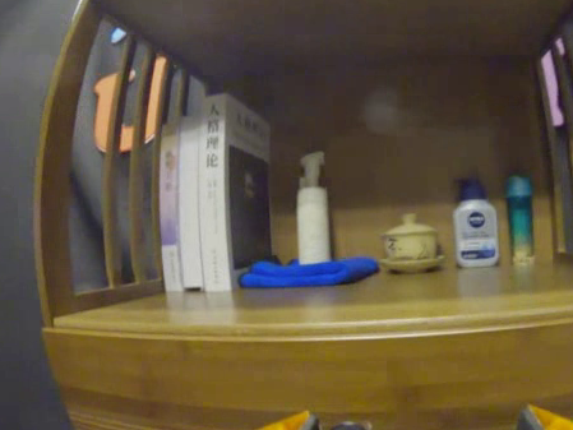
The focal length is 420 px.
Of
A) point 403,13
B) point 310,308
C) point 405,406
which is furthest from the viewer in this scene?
point 403,13

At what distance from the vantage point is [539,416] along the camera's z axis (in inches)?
4.24

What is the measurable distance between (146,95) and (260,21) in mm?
176

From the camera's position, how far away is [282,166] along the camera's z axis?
0.65 metres

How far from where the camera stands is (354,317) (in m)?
0.28

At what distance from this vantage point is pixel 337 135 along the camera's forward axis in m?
0.63

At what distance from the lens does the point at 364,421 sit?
0.23 metres

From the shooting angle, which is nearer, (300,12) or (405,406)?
(405,406)

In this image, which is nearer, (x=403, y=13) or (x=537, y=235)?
(x=403, y=13)

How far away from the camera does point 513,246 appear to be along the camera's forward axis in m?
0.54

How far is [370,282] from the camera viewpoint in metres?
0.47

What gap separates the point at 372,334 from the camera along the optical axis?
0.24 meters

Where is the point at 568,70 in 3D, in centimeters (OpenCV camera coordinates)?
(33.3, -22.8, 41.4)

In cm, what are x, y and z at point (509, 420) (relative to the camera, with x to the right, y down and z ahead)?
(13.4, 15.0, 20.6)

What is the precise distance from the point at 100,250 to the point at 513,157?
1.12m

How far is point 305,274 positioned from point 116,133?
0.964ft

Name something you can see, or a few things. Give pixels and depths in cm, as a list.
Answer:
- blue cloth (308, 273): 48.1 cm
- tall white book (215, 192): 50.4 cm
- brown wooden cabinet (382, 364): 23.5 cm

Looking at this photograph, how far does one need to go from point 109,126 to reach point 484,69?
0.55 meters
